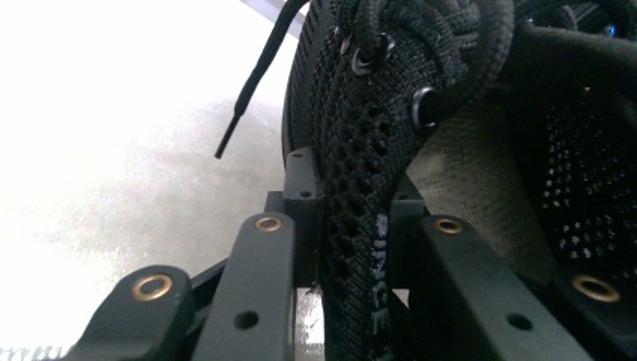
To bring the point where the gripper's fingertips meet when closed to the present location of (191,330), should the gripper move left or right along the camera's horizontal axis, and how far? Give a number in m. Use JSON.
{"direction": "left", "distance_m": 0.027}

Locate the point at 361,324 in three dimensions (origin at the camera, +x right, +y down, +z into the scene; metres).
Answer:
(0.010, 0.033, 0.074)

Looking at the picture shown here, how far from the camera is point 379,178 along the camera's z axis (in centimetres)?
7.8

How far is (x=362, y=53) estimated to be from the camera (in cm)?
8.0

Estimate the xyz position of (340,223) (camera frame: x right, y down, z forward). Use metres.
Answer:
(0.005, 0.010, 0.080)

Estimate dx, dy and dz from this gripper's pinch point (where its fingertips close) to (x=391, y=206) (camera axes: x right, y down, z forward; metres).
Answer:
(0.013, 0.011, -0.028)

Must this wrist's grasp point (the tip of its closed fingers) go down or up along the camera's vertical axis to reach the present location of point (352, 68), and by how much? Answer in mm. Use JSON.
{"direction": "up", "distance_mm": 24}

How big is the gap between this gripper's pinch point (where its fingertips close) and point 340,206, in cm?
2.9

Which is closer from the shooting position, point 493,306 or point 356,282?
point 493,306

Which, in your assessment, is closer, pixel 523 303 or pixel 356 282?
pixel 523 303

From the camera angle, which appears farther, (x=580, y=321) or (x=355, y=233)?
(x=355, y=233)

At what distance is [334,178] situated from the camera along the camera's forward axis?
0.084 m

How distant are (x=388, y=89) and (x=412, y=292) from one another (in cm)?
5.0

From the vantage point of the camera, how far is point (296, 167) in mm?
100

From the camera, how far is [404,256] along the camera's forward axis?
0.083m

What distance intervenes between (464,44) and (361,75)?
24mm

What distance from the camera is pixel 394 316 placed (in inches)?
3.00

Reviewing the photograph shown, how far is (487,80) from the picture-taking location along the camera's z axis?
0.072m

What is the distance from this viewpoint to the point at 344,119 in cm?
8.4

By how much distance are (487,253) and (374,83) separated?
0.045 m

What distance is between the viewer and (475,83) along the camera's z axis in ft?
0.237

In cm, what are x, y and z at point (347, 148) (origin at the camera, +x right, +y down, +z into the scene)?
(0.7, -0.8, 8.1)

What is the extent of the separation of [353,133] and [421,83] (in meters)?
0.019
